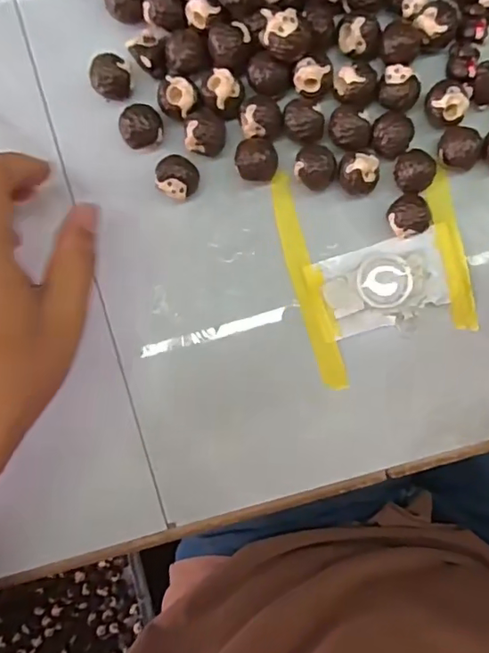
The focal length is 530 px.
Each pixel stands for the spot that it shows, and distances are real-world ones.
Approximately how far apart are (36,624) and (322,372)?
2.939ft

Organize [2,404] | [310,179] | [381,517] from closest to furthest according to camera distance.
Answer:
[2,404] < [310,179] < [381,517]

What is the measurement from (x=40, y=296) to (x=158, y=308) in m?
0.08

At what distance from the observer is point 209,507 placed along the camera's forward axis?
33.9cm

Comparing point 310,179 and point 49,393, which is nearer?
point 49,393

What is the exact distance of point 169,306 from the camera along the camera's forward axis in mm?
333

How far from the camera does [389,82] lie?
1.008 ft

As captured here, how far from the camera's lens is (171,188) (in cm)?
32.0

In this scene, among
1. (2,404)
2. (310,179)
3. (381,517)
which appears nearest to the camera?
(2,404)

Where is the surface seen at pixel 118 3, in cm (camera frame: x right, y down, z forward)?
(-7.0, -18.3, 31.9)

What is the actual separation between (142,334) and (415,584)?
0.25 metres

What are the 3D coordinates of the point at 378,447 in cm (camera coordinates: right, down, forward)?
(8.6, 7.7, 32.9)

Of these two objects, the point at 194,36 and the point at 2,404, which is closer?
the point at 2,404

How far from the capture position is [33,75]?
348 millimetres

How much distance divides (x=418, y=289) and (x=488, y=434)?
0.338ft

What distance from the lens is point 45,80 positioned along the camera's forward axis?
34.7 centimetres

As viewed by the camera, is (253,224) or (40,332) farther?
(253,224)

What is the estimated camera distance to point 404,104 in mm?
306

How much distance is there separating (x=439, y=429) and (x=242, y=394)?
0.13m

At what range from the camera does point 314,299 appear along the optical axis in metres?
0.33

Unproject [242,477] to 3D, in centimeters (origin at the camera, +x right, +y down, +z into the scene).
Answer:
(0.0, 9.7, 33.9)

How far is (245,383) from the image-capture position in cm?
33.7

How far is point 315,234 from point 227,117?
8.6 centimetres
